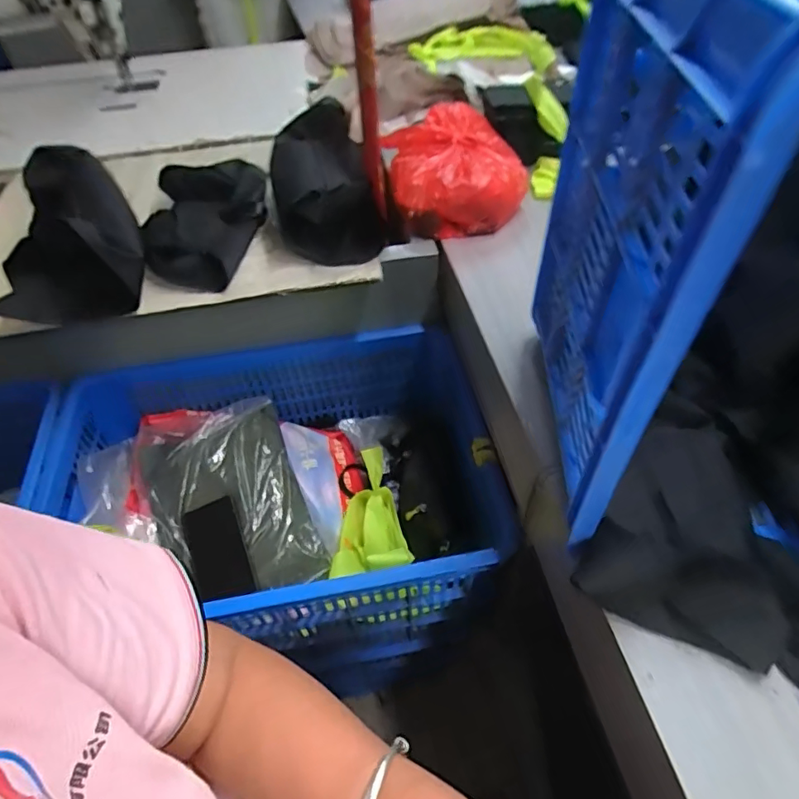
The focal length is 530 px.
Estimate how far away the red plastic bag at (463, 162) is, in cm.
81.2
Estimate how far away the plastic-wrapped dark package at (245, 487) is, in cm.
81.0
